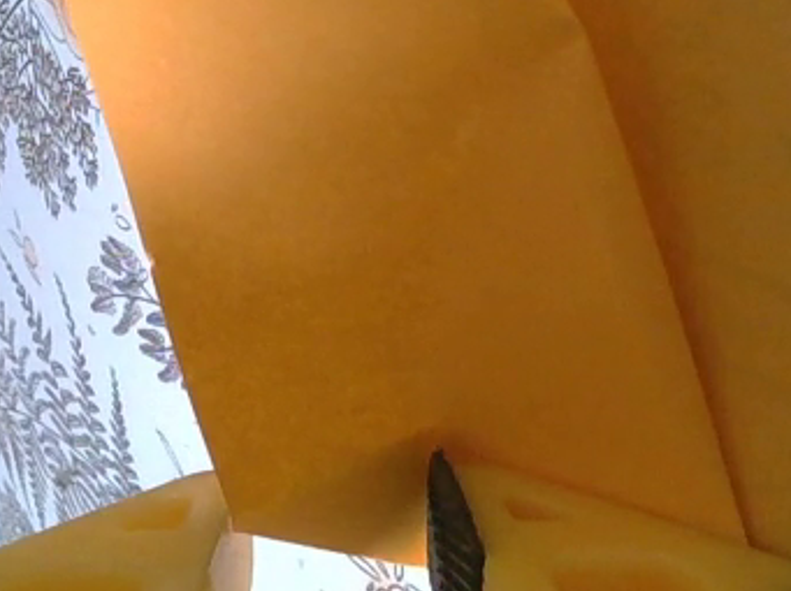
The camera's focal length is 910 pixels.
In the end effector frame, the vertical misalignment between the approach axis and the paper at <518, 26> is 50 millimetres up.
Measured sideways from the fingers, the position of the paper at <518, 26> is 14 millimetres to the right.
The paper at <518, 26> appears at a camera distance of 74 millimetres.
